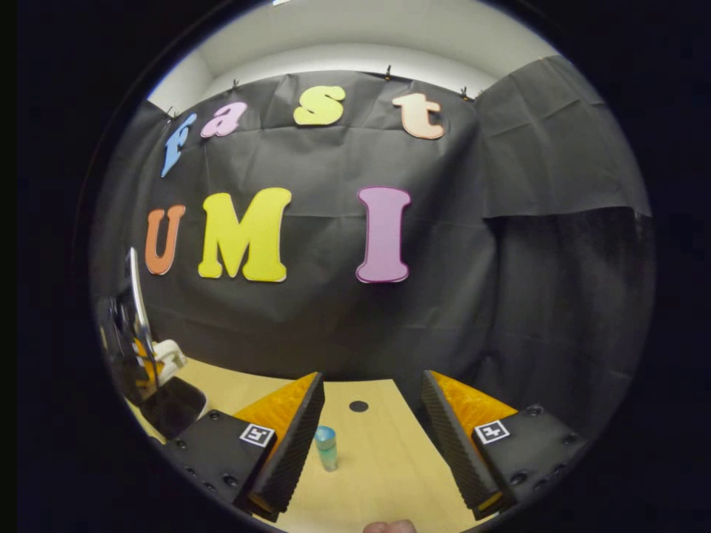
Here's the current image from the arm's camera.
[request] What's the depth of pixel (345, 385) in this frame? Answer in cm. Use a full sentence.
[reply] Relative to the camera, pixel (345, 385) sits at a depth of 71.6 cm.
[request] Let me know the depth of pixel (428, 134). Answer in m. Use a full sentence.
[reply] Relative to the camera, pixel (428, 134) sits at a depth of 0.748 m.
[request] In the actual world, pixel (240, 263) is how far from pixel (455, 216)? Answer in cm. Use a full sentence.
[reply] A straight line from pixel (240, 263) to pixel (455, 216) would be 73.0 cm long.
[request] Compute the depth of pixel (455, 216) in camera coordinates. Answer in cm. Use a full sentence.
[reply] The z-distance from the camera to pixel (455, 216) is 76.9 cm.
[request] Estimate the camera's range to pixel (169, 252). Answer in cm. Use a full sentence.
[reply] Looking through the camera, pixel (169, 252) is about 69.5 cm away.
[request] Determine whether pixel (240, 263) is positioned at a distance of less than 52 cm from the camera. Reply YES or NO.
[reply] NO.
